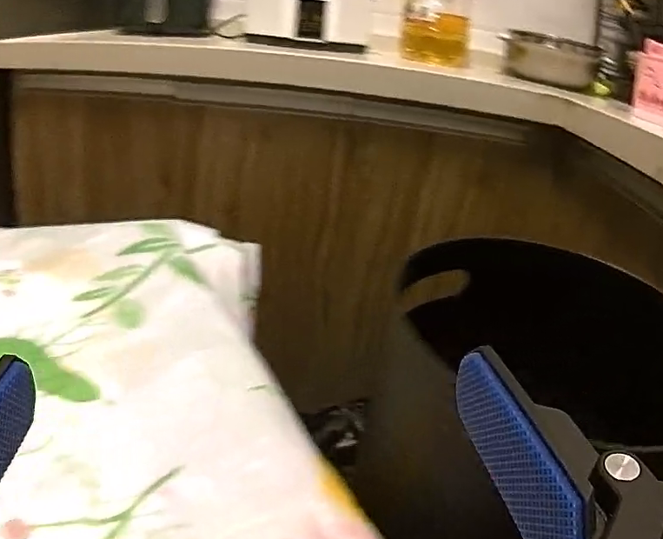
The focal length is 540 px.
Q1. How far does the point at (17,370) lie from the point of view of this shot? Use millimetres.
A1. 95 millimetres.

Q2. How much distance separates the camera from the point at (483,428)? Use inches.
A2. 4.1 inches.

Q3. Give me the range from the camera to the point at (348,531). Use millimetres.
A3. 238 millimetres.

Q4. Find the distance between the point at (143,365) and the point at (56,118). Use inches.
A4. 27.1 inches.

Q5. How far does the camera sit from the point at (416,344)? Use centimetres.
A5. 24.5 centimetres.

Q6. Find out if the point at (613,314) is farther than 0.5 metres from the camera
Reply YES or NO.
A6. NO.

